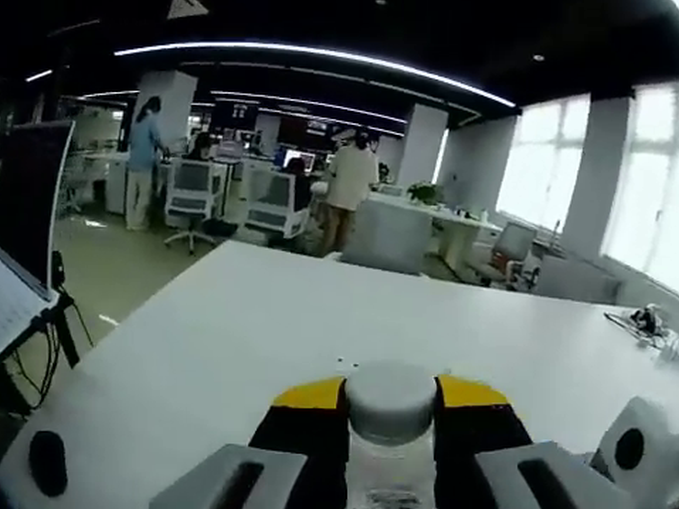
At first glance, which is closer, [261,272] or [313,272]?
[261,272]

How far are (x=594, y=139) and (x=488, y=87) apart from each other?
2.248m

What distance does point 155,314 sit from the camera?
571 millimetres

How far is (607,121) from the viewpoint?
1882 mm

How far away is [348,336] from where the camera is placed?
2.177 feet

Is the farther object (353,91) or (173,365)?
(353,91)

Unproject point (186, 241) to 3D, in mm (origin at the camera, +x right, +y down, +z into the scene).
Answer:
(-1808, -134, 3181)

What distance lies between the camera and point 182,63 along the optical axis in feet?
14.240

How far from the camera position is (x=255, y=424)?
383 millimetres

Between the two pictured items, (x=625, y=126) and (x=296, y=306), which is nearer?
(x=296, y=306)

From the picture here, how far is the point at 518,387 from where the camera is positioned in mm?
522

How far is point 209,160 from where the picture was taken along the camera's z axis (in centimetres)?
274.8

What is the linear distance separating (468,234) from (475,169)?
2557mm

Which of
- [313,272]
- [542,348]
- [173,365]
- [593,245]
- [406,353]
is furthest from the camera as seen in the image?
[593,245]

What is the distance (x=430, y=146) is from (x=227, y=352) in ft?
18.182

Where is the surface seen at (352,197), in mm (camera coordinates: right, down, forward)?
(114, -531, 2780)

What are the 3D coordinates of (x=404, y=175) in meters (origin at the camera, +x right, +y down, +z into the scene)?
(1.194, -1.487, 5.360)

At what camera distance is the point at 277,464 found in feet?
0.183

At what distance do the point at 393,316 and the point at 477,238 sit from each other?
9.397 feet

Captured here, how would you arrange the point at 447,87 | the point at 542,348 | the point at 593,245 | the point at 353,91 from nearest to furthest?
1. the point at 542,348
2. the point at 593,245
3. the point at 447,87
4. the point at 353,91

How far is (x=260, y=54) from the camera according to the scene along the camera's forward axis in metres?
4.359

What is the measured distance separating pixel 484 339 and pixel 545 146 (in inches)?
147.13

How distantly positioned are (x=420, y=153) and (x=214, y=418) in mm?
5600
